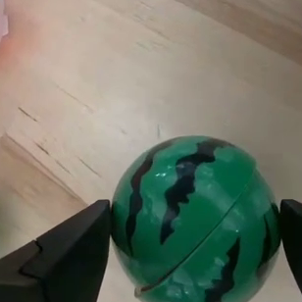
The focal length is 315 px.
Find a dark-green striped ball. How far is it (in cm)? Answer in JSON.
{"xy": [193, 224], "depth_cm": 8.6}
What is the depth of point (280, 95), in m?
0.144
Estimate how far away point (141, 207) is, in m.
0.092
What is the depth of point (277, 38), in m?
0.146
